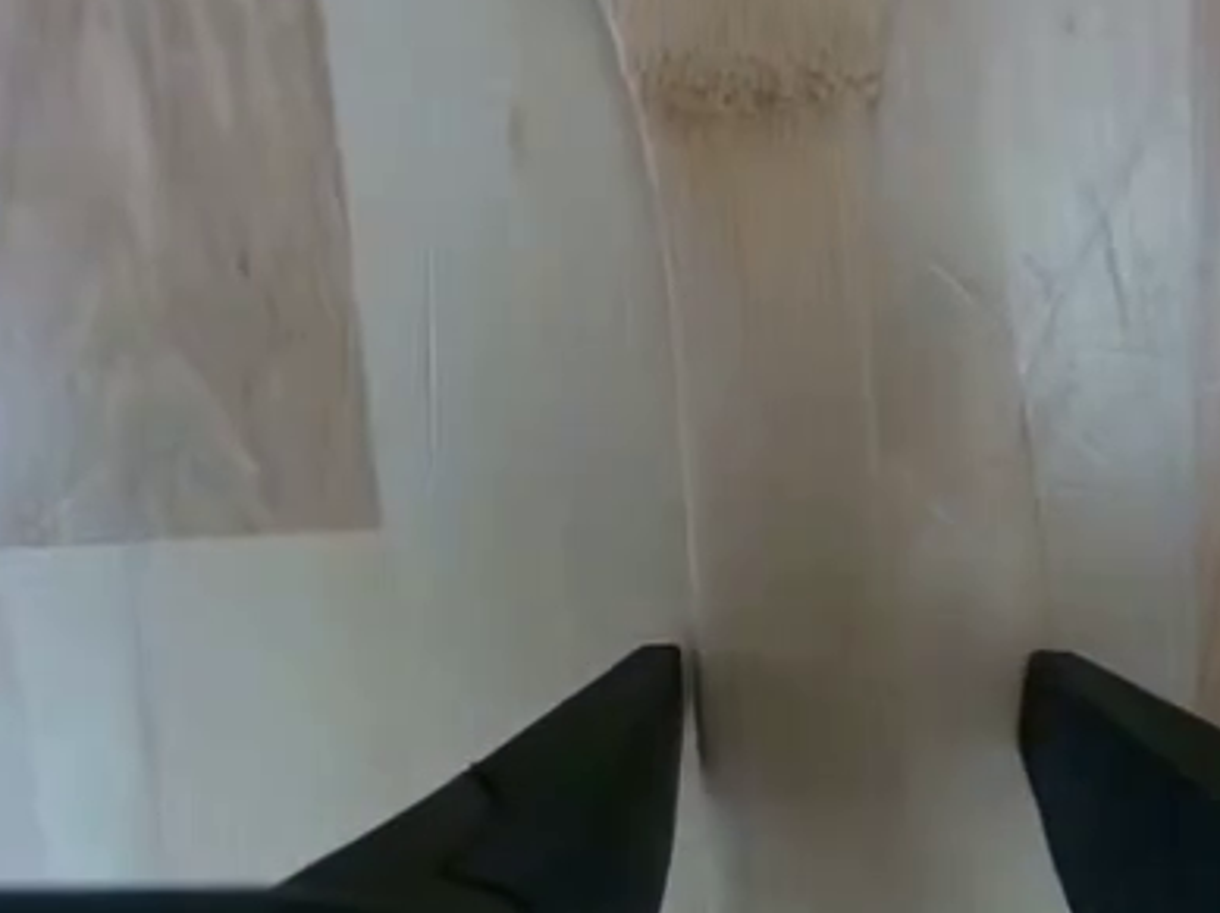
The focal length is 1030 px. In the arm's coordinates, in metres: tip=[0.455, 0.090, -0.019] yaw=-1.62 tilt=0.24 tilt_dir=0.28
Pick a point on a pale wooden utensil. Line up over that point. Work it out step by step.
Pale wooden utensil: pixel (826, 512)
Spot straight below the gripper: (862, 689)
Error right in the image ≈ -0.004 m
Error up in the image ≈ 0.020 m
Image right, in the arm's axes = (cos(yaw), sin(yaw)) = (cos(-1.62), sin(-1.62)) = (-0.049, -0.999)
Image up, in the arm's axes = (-sin(yaw), cos(yaw)) = (0.999, -0.049)
Move = error right × image right + error up × image up = -0.004 × (-0.049, -0.999) + 0.020 × (0.999, -0.049) = (0.020, 0.003) m
New position = tip + move = (0.455, 0.090) + (0.020, 0.003) = (0.475, 0.093) m
Distance to move = √(0.020² + 0.003²) = 0.02022 m
Already lined up (within 0.02 m)? 0.02022 ≥ 0.02, so no
